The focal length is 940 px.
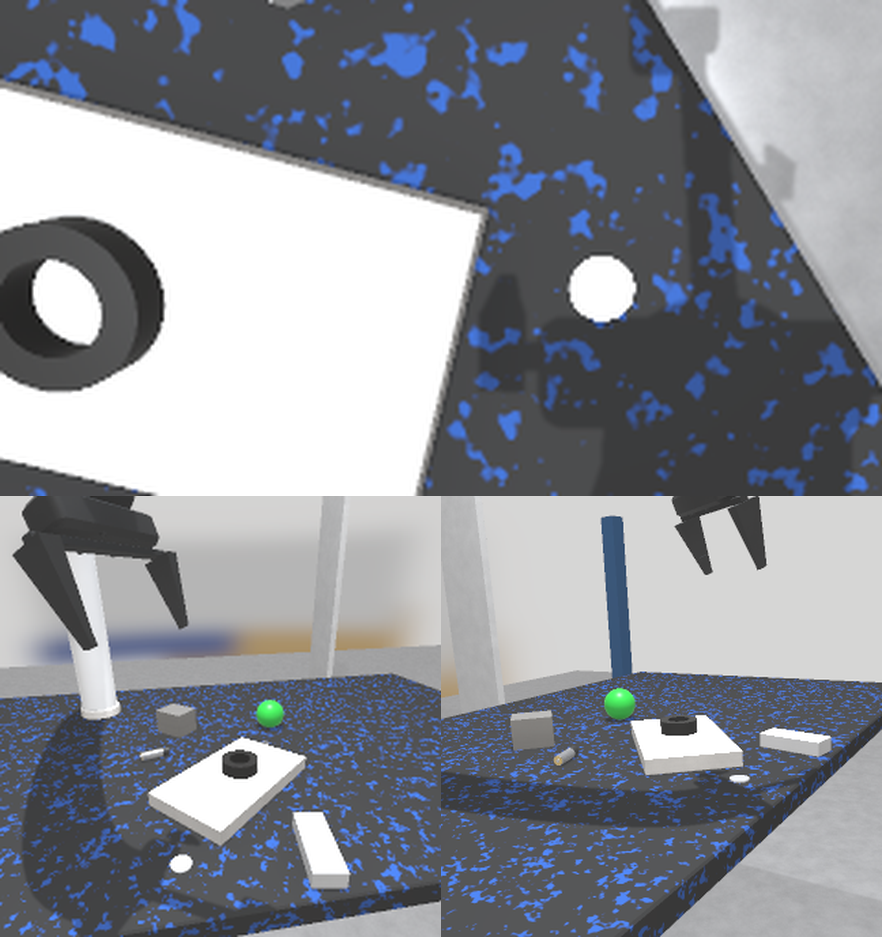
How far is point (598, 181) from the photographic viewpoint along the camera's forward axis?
0.330 metres

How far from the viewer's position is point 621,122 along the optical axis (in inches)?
12.80

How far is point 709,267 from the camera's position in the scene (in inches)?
12.86

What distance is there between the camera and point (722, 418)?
334 mm

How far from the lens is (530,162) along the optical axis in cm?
33.3

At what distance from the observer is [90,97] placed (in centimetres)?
35.7

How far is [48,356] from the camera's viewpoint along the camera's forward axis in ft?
1.083
